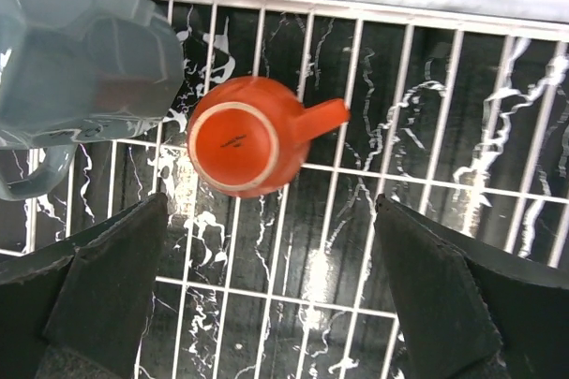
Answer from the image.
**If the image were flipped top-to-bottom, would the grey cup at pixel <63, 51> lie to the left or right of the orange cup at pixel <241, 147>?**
Left.

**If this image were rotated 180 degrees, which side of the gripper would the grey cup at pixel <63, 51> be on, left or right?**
Right.

